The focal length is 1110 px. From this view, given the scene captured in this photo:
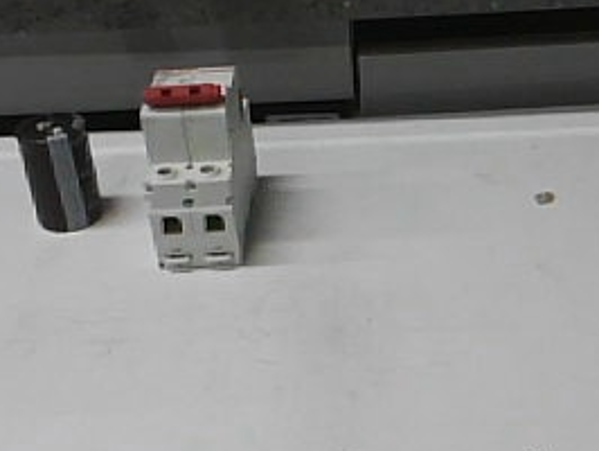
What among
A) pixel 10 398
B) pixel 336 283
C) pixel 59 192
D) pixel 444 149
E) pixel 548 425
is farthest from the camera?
pixel 444 149

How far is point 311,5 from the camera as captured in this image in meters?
0.527

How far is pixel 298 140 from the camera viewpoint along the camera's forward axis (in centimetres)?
55.6

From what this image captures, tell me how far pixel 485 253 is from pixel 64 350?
17.2 centimetres

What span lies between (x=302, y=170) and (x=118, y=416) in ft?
0.601

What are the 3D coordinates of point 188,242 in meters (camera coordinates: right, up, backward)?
(-0.046, -0.007, -0.456)

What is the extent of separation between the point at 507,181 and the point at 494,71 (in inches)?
3.13

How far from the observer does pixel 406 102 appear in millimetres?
569

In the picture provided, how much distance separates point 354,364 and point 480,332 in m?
0.049

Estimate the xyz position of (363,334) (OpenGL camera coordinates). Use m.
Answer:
(0.024, -0.041, -0.413)

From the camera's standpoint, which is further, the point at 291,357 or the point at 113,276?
the point at 113,276

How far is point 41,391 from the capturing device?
1.319ft

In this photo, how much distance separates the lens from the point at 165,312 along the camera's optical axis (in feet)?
1.439

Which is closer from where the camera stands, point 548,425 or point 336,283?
point 548,425

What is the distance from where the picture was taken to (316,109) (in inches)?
22.71

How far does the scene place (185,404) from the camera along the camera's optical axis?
38.8cm

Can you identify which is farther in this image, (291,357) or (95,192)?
(95,192)

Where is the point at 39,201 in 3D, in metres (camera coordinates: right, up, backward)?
(-0.115, 0.010, -0.494)

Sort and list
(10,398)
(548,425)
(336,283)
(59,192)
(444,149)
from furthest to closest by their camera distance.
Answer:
(444,149) → (59,192) → (336,283) → (10,398) → (548,425)

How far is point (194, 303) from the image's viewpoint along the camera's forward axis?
1.448 feet

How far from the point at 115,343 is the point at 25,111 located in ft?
0.718

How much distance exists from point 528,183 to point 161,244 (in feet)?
0.548

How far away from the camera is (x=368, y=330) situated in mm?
415
